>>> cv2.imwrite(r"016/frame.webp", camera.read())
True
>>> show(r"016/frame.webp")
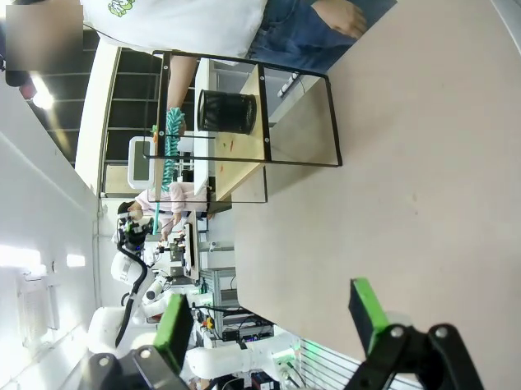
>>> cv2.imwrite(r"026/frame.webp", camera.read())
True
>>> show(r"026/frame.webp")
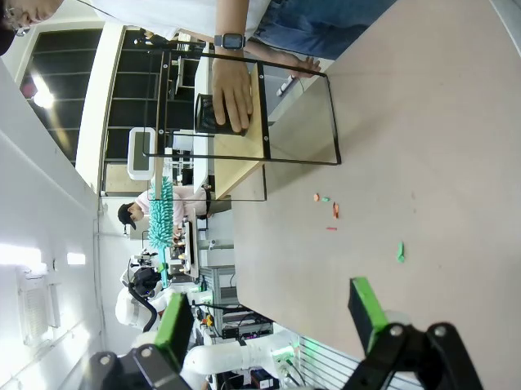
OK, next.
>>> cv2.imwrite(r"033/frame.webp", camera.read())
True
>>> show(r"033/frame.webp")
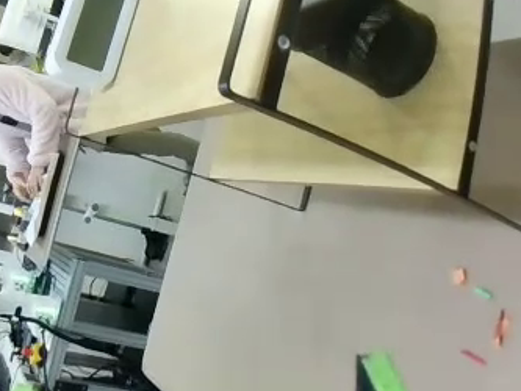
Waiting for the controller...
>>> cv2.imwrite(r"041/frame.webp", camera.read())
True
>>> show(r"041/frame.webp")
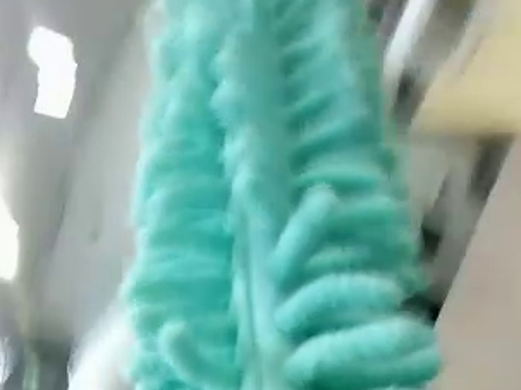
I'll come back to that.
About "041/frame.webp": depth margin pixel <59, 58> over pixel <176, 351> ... 3.766m.
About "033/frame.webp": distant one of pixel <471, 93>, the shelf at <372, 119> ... The shelf at <372, 119>.
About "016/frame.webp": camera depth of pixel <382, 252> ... 0.447m.
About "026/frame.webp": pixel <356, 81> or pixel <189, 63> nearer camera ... Pixel <356, 81>.
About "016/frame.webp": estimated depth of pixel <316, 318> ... 0.631m.
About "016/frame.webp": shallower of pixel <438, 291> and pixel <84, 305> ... Pixel <438, 291>.
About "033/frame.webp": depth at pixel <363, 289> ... 0.668m.
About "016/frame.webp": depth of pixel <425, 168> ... 0.365m.
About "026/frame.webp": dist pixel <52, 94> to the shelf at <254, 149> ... 5.962m.
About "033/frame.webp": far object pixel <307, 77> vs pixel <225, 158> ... Pixel <225, 158>.
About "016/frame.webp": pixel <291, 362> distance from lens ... 0.965m.
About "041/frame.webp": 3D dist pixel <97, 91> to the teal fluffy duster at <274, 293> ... 5.616m.
